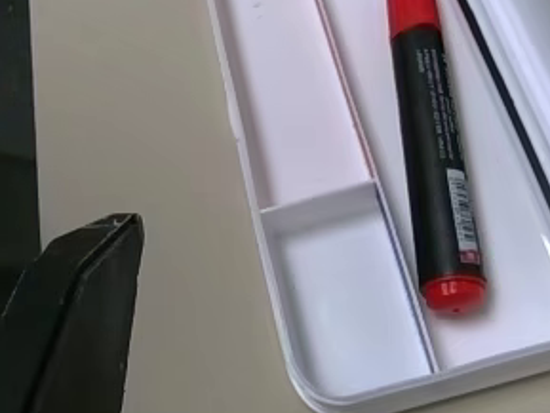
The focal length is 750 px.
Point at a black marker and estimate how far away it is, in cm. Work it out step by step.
Position in the image: (431, 162)
Opposite edges: (403, 145), (459, 136)
Size in the image = √((459 - 403)² + (145 - 136)²) = 57 px
Actual size ≈ 1.7 cm
Depth = focal length × actual size / size in the image = 750 × 1.7 / 57 = 22.4 cm
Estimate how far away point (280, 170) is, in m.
0.242
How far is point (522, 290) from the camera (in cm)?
20.8
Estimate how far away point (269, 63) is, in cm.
26.4
